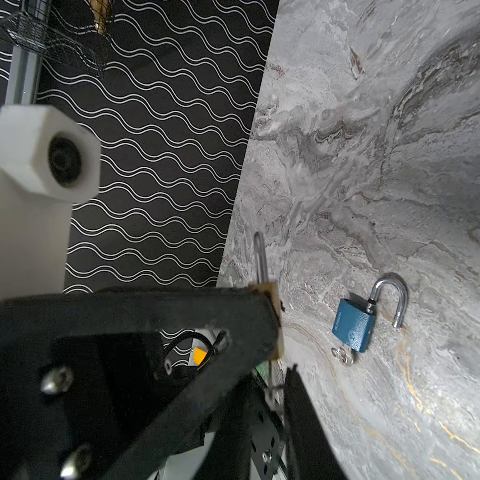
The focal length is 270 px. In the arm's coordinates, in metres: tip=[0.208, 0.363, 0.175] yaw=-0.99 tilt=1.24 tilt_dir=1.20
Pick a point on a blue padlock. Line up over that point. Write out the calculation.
Blue padlock: pixel (355, 321)
Spot straight below the gripper: (266, 386)
Gap right in the picture ≈ -0.089 m (measured in the arm's xy plane; from this camera angle, the point appears right of the landing spot)
Gap up in the picture ≈ 0.038 m
Picture right, in the arm's axes = (cos(yaw), sin(yaw)) = (cos(-0.99), sin(-0.99)) = (0.549, -0.836)
Picture up, in the arm's axes = (-sin(yaw), cos(yaw)) = (0.836, 0.549)
Move = gap right * picture right + gap up * picture up = -0.089 * (0.549, -0.836) + 0.038 * (0.836, 0.549) = (-0.017, 0.095) m
New position = tip + move = (0.208, 0.363) + (-0.017, 0.095) = (0.191, 0.458) m
Distance to move = sqrt((-0.017)^2 + 0.095^2) = 0.097 m
Already lined up (within 0.02 m)? 0.097 >= 0.02, so no
